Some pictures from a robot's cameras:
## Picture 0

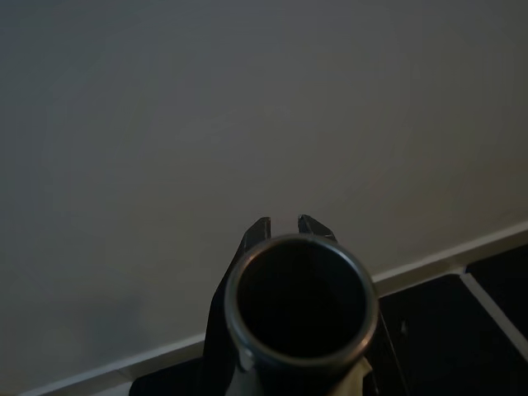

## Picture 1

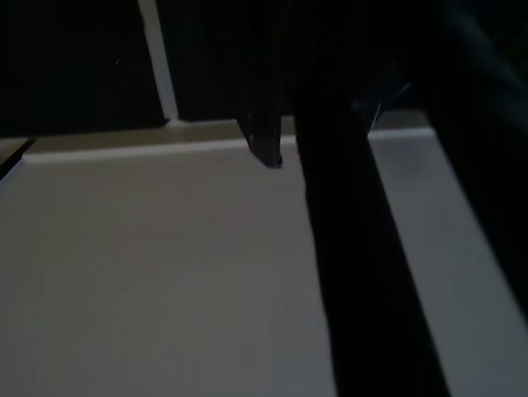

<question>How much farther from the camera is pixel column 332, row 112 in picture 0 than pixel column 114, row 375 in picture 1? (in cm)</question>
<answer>7.0 cm</answer>
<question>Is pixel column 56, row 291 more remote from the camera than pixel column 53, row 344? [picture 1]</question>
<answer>Yes</answer>
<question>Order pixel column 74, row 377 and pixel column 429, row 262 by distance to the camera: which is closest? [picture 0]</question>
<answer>Pixel column 74, row 377</answer>
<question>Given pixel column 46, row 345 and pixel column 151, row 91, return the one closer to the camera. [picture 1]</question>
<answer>Pixel column 46, row 345</answer>
